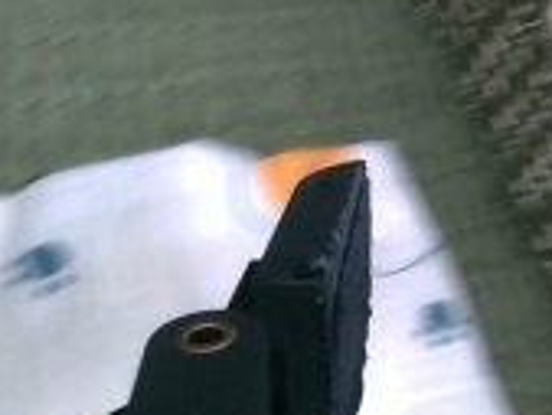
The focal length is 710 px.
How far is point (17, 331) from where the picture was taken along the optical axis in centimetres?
21.3

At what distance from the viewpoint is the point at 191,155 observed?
0.751 feet

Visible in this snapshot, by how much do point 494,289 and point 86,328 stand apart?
0.442 feet

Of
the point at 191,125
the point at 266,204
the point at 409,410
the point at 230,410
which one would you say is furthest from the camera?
the point at 191,125

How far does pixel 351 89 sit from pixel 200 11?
0.209ft

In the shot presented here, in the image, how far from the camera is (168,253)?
8.61 inches

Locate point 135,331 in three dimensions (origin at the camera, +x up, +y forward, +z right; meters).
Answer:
(-0.034, 0.210, -0.037)

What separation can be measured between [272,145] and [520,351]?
114mm

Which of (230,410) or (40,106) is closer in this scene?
(230,410)

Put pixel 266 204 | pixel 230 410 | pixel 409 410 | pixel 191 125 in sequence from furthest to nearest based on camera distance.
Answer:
pixel 191 125 → pixel 266 204 → pixel 409 410 → pixel 230 410

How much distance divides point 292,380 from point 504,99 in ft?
0.658

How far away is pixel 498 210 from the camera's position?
26.2cm

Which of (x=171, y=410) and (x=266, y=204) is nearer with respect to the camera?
(x=171, y=410)

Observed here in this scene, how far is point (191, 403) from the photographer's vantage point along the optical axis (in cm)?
6.4

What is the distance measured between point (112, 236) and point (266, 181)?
5.0 cm

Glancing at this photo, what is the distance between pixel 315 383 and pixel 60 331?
0.148 m

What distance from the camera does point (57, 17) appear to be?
0.266 meters

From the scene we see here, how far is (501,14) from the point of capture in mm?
241

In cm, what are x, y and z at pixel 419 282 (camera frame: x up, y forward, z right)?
(-2.5, 22.9, 4.7)

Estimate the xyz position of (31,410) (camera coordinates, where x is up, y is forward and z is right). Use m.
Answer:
(-0.052, 0.202, -0.061)

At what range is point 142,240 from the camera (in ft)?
0.721

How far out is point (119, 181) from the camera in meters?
0.228

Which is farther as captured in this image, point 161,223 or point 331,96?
point 331,96
